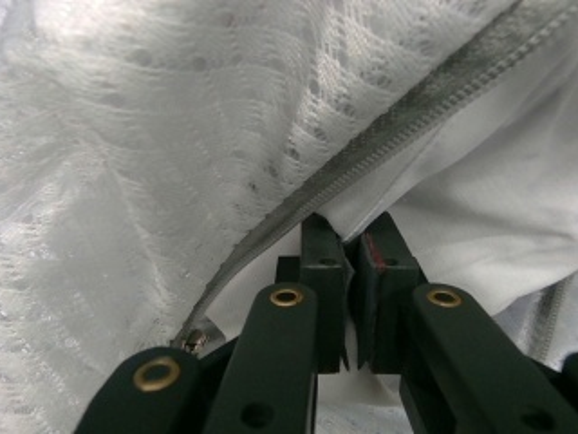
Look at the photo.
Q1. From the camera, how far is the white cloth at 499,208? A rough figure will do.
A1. 10 centimeters.

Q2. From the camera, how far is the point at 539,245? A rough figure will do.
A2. 10 centimeters.

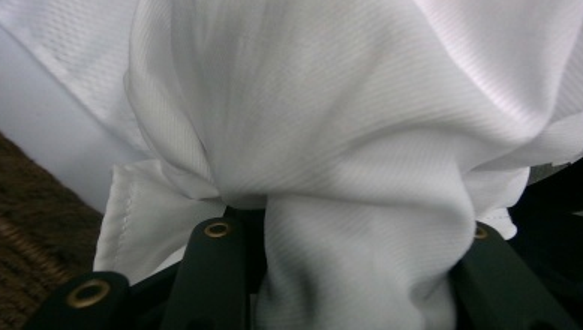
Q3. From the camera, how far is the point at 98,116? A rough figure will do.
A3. 27 centimeters.

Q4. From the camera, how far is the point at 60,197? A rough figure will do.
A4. 24 centimeters.

